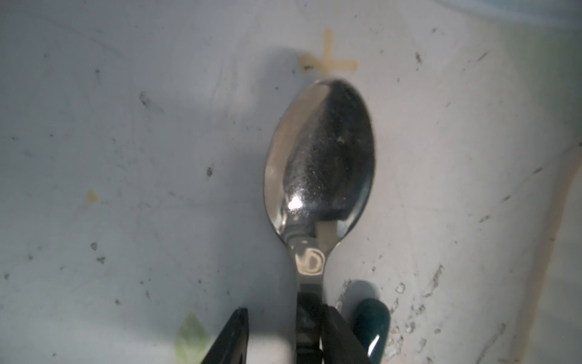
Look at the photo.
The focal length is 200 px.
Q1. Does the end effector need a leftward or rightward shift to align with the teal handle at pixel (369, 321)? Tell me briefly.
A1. Looks like right.

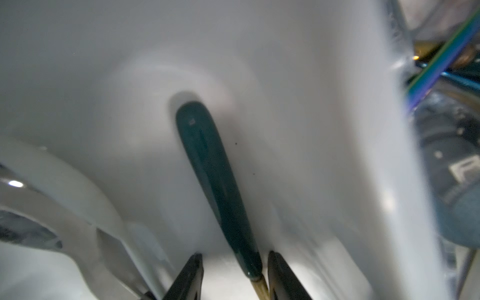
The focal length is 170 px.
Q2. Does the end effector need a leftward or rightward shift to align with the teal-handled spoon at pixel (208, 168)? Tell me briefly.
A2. Looks like left.

